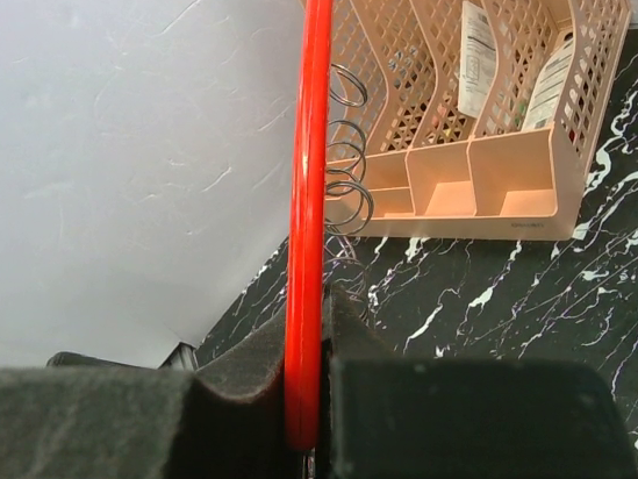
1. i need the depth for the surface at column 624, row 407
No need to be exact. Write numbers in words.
thirteen inches
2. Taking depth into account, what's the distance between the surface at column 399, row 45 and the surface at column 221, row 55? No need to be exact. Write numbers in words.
ten inches
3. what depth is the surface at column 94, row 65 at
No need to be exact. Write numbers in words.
twenty-four inches
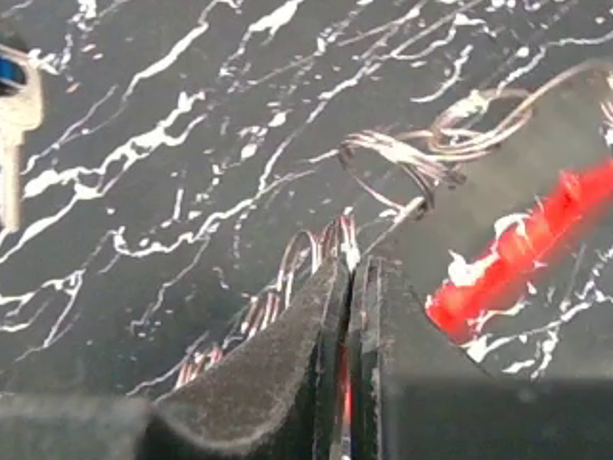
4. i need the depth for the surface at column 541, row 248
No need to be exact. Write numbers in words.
twelve inches
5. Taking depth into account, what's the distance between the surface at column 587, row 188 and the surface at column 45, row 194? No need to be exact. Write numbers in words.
twelve inches
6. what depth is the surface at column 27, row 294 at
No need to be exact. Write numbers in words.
sixteen inches
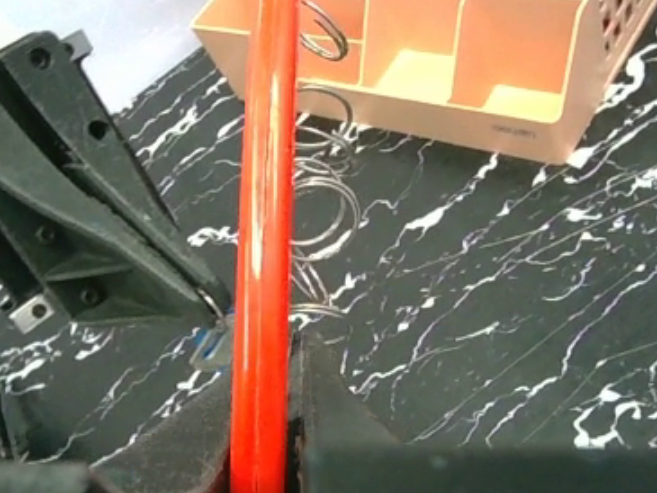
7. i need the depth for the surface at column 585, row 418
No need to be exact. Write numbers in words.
fifteen inches
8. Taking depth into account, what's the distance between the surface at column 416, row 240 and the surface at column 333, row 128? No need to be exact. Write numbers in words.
six inches
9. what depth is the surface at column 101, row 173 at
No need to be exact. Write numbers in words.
ten inches
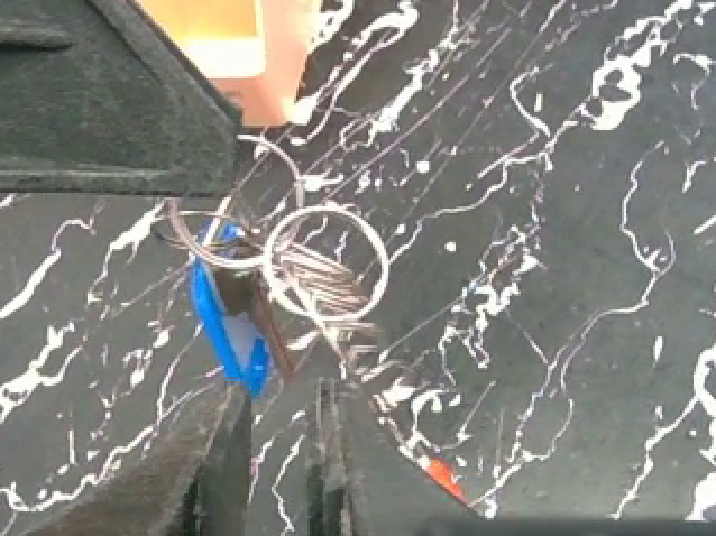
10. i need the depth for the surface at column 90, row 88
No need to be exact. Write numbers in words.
five inches
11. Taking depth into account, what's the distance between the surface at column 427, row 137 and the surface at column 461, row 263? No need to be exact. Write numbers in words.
three inches
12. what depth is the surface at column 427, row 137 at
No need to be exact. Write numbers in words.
eighteen inches
